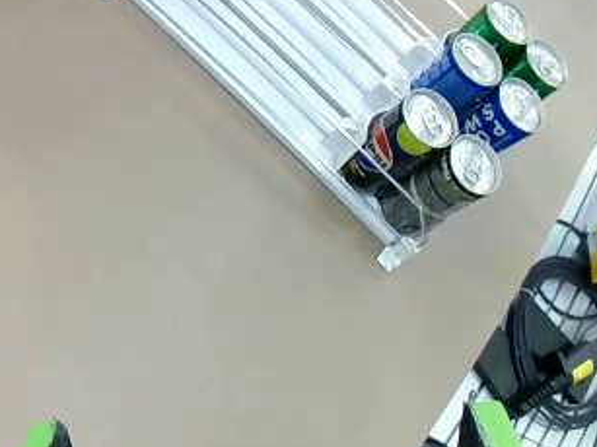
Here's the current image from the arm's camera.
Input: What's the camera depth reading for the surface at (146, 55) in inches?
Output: 24.0 inches
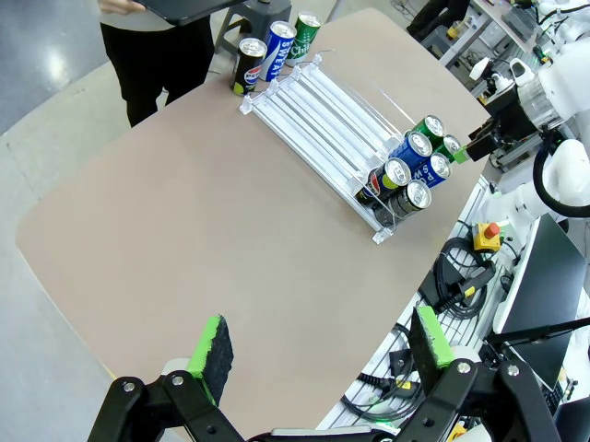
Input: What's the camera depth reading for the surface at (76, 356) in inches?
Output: 42.0 inches
